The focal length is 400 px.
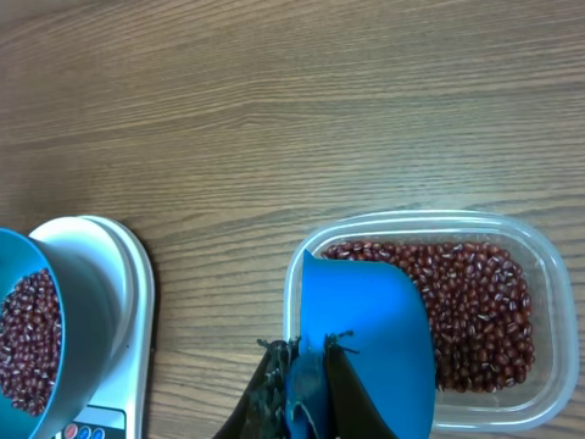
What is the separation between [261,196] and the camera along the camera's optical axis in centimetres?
34.6

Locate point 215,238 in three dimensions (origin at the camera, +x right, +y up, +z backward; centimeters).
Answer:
(-6.8, -1.7, -35.4)

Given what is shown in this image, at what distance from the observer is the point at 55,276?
271mm

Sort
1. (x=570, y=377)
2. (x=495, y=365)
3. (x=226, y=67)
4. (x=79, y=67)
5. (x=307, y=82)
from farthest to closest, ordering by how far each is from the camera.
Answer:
(x=79, y=67) > (x=226, y=67) > (x=307, y=82) > (x=495, y=365) > (x=570, y=377)

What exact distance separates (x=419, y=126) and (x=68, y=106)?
37.7 cm

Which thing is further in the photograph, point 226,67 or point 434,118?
point 226,67

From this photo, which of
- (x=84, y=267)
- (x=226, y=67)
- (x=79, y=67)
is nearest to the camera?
(x=84, y=267)

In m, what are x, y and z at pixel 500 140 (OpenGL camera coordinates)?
(0.156, 0.059, -0.287)

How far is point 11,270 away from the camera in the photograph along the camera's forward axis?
352mm

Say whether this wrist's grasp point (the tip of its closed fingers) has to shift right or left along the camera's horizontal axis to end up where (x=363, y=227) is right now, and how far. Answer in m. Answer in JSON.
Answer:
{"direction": "right", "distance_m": 0.038}

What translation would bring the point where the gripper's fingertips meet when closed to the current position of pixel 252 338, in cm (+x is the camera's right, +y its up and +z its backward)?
(-3.8, -6.2, -23.0)

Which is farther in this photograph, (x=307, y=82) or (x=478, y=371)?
(x=307, y=82)

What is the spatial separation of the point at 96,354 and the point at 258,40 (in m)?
0.300

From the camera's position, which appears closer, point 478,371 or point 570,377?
point 570,377

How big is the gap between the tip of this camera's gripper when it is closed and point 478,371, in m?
0.183

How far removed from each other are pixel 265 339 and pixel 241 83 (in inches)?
9.16

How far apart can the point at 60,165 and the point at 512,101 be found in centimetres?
44.0

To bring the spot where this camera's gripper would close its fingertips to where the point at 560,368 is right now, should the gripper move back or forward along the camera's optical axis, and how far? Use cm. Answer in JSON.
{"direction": "forward", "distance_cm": 9.6}

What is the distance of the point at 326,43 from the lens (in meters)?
0.352

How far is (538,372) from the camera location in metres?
0.211

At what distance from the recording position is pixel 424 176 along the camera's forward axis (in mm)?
301

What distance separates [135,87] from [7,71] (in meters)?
0.199

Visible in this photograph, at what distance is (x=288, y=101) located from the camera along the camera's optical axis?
35.4 cm

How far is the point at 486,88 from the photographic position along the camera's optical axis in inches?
11.68

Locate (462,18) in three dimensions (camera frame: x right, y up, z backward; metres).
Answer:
(0.140, 0.165, -0.313)

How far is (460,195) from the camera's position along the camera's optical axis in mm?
289

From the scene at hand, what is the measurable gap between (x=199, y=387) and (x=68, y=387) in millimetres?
102
